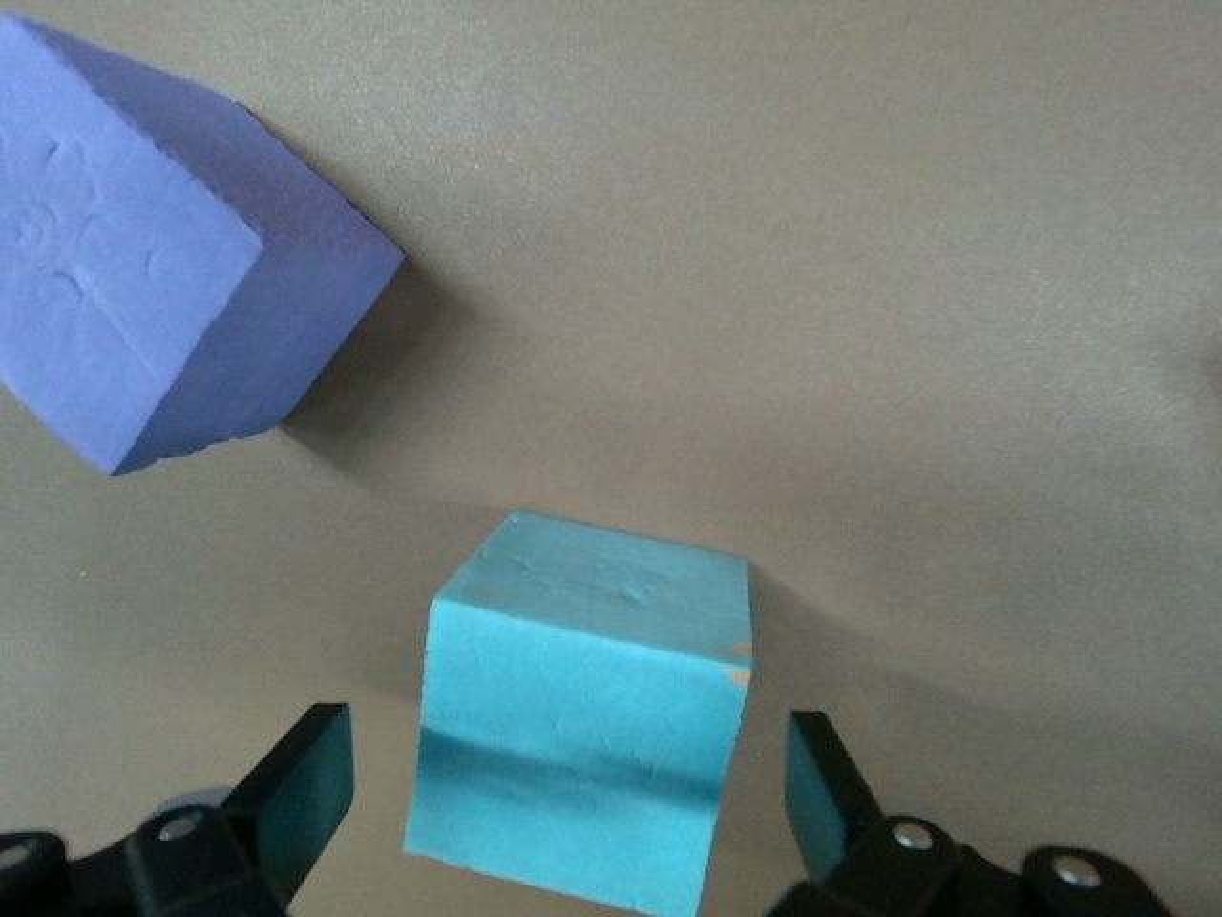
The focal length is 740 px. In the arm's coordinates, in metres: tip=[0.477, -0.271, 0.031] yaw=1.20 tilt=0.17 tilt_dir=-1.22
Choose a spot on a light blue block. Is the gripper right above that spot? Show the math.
Light blue block: at (583, 746)
Going straight down, the gripper lands at: (570, 746)
Error right in the picture ≈ 0.007 m
Error up in the picture ≈ 0.015 m
Picture right, in the arm's axes = (cos(yaw), sin(yaw)) = (cos(1.20), sin(1.20)) = (0.362, 0.932)
Picture up, in the arm's axes = (-sin(yaw), cos(yaw)) = (-0.932, 0.362)
Move = error right × picture right + error up × picture up = 0.007 × (0.362, 0.932) + 0.015 × (-0.932, 0.362) = (-0.011, 0.012) m
Target = tip + move = (0.477, -0.271) + (-0.011, 0.012) = (0.466, -0.259) m
Distance to move = √((-0.011)² + 0.012²) = 0.016 m
Lined up (within 0.02 m)? 0.016 < 0.02, so yes
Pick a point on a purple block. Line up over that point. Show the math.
Purple block: at (134, 289)
Going straight down, the gripper lands at: (570, 746)
Error right in the picture ≈ -0.071 m
Error up in the picture ≈ 0.100 m
Picture right, in the arm's axes = (cos(yaw), sin(yaw)) = (cos(1.20), sin(1.20)) = (0.362, 0.932)
Picture up, in the arm's axes = (-sin(yaw), cos(yaw)) = (-0.932, 0.362)
Move = error right × picture right + error up × picture up = -0.071 × (0.362, 0.932) + 0.100 × (-0.932, 0.362) = (-0.119, -0.030) m
Target = tip + move = (0.477, -0.271) + (-0.119, -0.030) = (0.358, -0.301) m
Distance to move = √((-0.119)² + (-0.030)²) = 0.123 m
Lined up before moving (within 0.02 m)? 0.123 ≥ 0.02, so no
